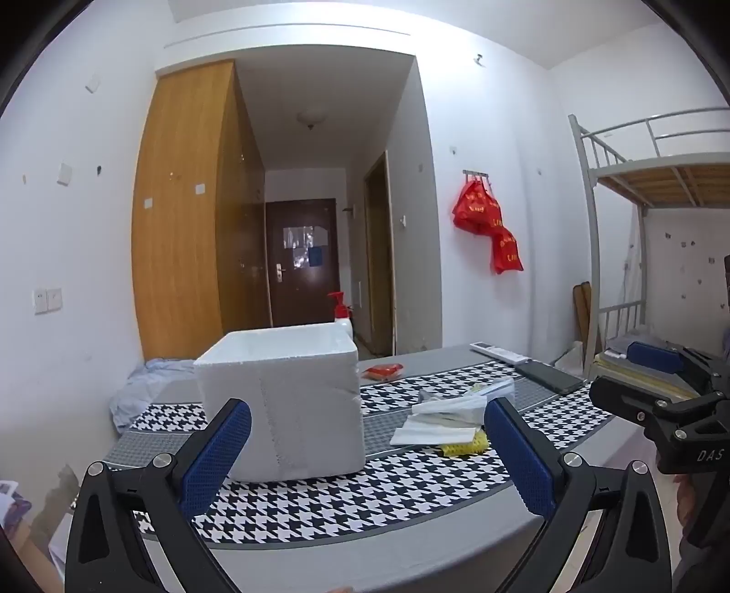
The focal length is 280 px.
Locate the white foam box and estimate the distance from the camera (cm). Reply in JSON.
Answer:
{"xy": [280, 401], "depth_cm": 27.3}

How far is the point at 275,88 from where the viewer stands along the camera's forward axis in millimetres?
1644

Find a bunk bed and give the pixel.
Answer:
(661, 182)

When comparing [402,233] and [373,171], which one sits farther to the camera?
[373,171]

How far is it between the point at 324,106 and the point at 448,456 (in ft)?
9.14

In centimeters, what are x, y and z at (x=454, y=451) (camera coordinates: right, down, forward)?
(11.4, 17.6, 32.6)

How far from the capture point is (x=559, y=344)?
6.355ft

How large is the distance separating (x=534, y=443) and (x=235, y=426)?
0.11 m

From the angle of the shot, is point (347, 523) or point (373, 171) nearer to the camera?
point (347, 523)

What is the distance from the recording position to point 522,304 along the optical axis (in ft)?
5.78

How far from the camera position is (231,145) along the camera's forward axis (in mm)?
1532

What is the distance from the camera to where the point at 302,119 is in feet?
7.25

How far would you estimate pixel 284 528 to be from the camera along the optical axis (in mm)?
216

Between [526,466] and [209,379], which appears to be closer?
[526,466]

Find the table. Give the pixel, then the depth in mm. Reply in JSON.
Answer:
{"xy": [365, 557], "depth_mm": 184}

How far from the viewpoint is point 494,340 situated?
1.74 meters

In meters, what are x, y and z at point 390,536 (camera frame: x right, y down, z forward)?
(0.023, 0.209, 0.208)

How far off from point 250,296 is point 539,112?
3131mm

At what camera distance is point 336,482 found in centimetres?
29.4

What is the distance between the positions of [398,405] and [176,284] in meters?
1.45
